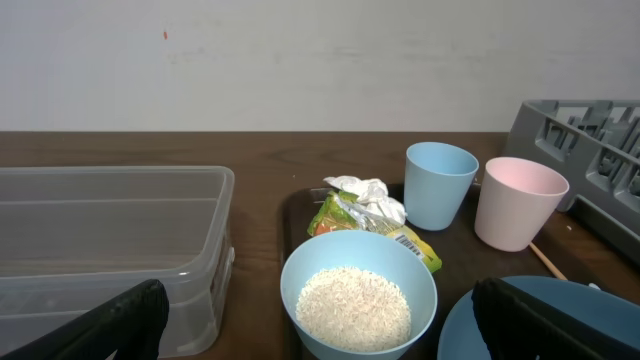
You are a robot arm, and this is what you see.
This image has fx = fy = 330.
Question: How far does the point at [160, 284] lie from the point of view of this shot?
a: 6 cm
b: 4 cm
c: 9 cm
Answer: c: 9 cm

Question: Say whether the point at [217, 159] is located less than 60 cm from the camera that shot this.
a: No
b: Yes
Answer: b: Yes

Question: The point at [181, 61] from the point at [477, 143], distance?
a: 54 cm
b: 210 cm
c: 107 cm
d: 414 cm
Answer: a: 54 cm

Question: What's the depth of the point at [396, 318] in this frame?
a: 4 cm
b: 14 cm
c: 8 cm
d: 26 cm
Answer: d: 26 cm

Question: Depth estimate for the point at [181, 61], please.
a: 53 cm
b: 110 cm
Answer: a: 53 cm

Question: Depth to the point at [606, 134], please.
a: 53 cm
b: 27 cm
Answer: a: 53 cm

